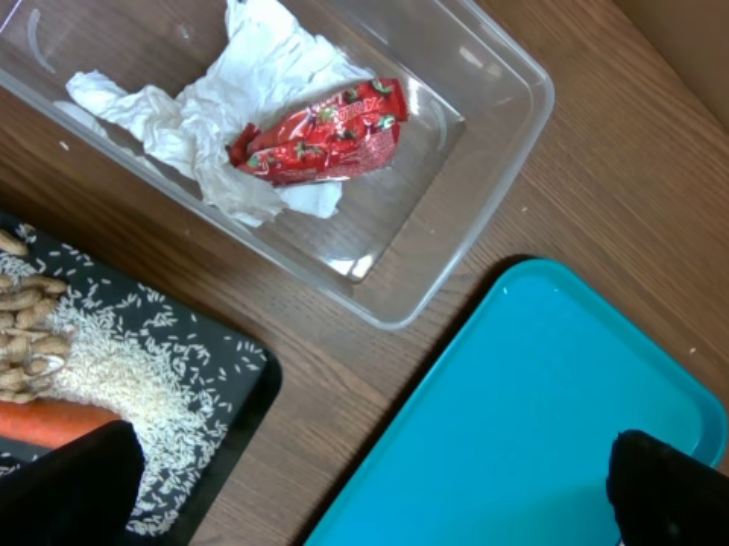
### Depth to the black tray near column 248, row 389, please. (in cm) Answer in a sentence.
The depth of the black tray near column 248, row 389 is 37 cm.

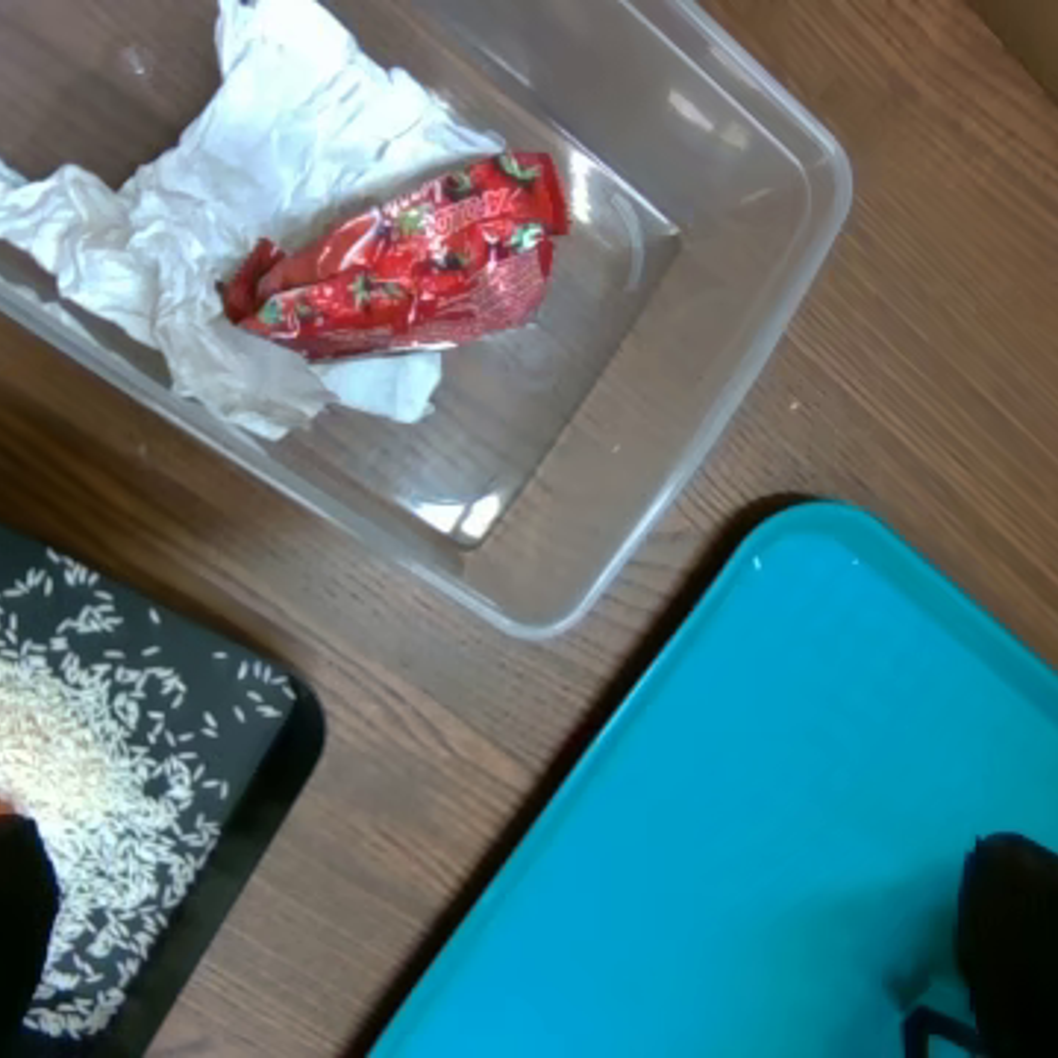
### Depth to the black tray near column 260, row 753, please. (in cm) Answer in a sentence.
The depth of the black tray near column 260, row 753 is 37 cm.

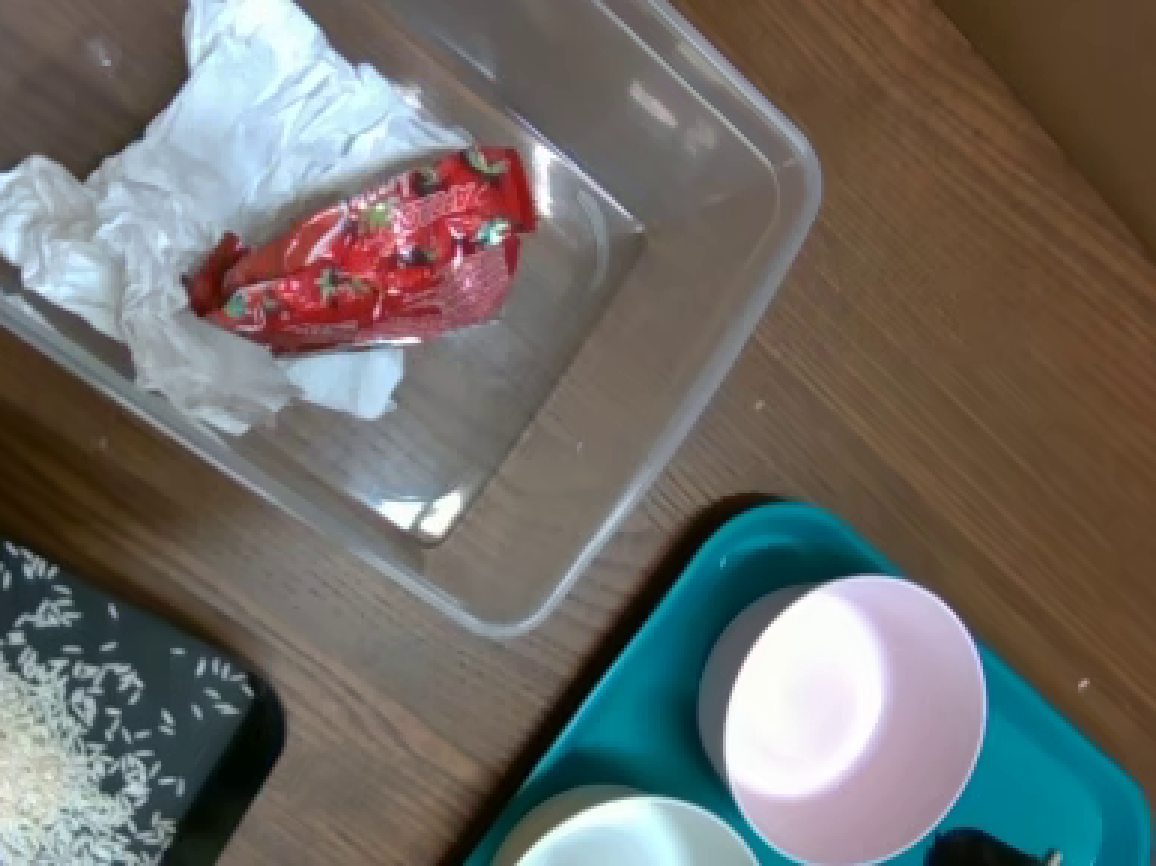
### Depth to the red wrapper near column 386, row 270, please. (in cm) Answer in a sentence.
The depth of the red wrapper near column 386, row 270 is 31 cm.

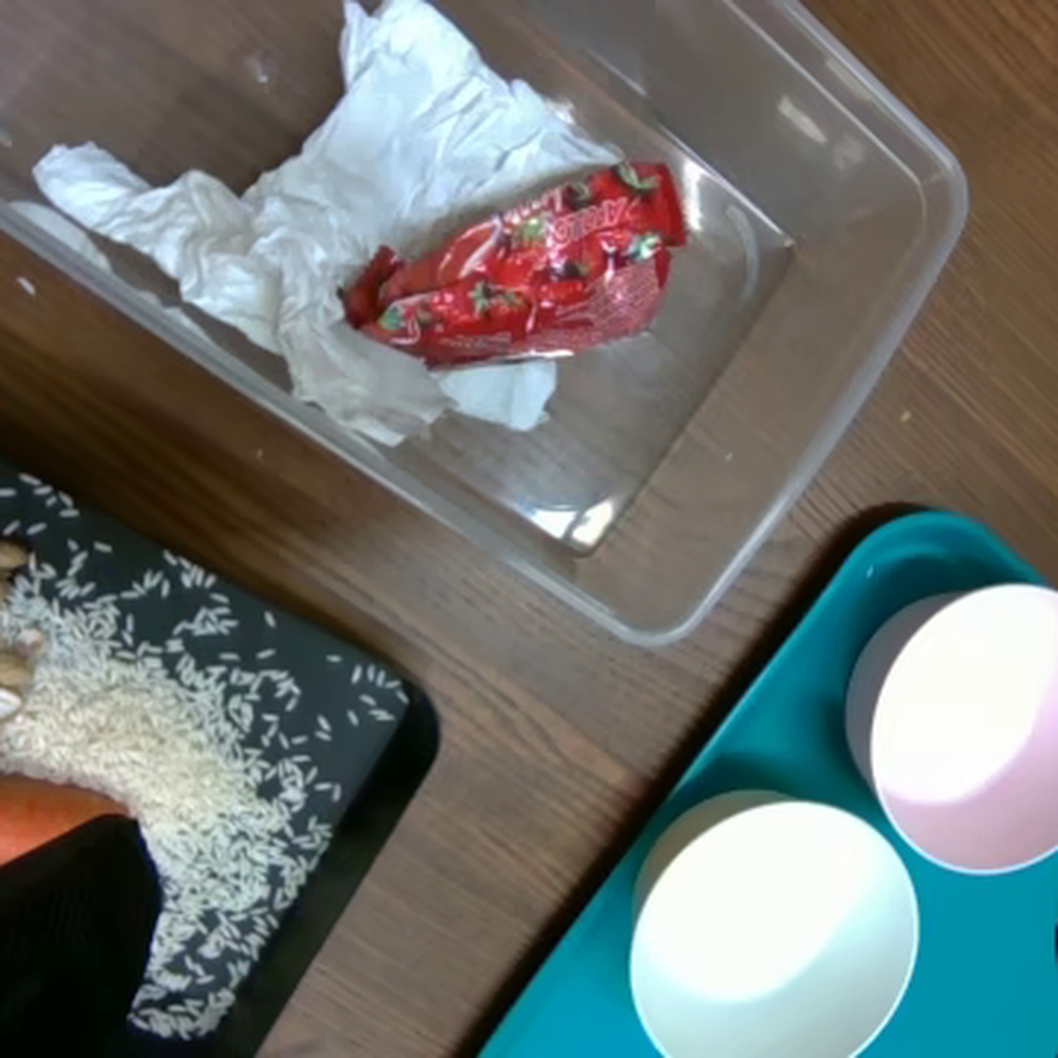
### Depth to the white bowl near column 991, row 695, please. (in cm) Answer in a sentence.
The depth of the white bowl near column 991, row 695 is 42 cm.

